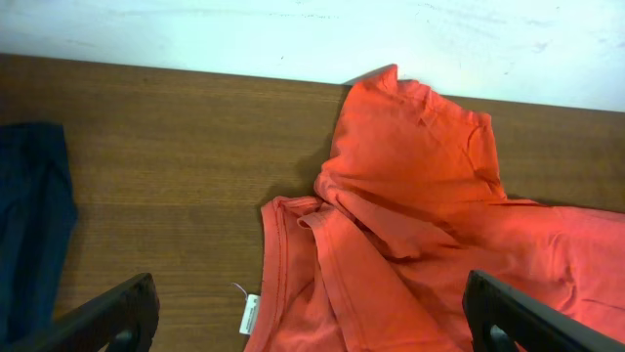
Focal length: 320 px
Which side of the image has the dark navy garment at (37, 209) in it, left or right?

left

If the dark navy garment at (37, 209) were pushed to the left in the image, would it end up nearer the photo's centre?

no

